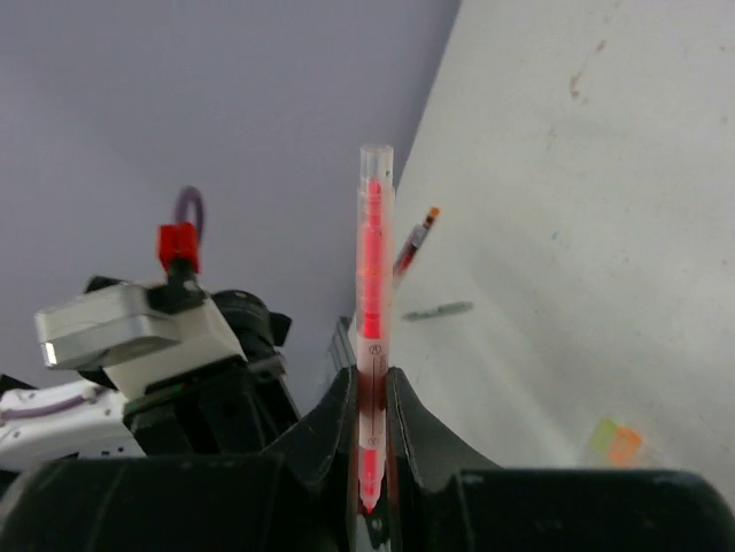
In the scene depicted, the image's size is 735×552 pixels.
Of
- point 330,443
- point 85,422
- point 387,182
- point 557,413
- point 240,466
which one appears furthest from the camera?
point 85,422

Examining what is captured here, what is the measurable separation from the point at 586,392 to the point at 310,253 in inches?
21.08

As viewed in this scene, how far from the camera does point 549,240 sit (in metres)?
0.369

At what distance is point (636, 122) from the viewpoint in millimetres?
308

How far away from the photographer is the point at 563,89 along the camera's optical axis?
0.383 meters

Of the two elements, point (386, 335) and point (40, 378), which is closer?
point (386, 335)

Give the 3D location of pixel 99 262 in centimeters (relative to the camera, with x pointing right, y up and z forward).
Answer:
(-41.9, 3.1, 67.6)

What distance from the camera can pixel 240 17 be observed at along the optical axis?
0.575 metres

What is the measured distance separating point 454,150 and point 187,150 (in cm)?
37.4

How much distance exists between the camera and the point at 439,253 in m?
0.539

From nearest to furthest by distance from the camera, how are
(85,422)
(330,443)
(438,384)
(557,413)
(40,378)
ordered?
(330,443) < (557,413) < (85,422) < (438,384) < (40,378)

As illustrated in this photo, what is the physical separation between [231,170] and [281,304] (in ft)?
0.811

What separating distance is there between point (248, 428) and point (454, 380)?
0.974 ft

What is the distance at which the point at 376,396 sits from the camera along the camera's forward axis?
131mm

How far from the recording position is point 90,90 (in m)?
0.569

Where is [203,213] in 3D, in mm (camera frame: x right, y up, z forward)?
(-262, 106, 682)

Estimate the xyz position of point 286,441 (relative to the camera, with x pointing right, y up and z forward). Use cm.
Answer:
(-1.7, -3.0, 8.5)

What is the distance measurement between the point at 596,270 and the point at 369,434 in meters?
0.253

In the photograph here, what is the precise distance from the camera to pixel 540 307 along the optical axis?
1.204ft

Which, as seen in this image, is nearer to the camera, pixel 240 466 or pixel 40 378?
pixel 240 466

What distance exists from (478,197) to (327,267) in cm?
36.6

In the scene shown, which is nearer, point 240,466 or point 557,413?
point 240,466

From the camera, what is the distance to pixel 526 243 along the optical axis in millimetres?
395
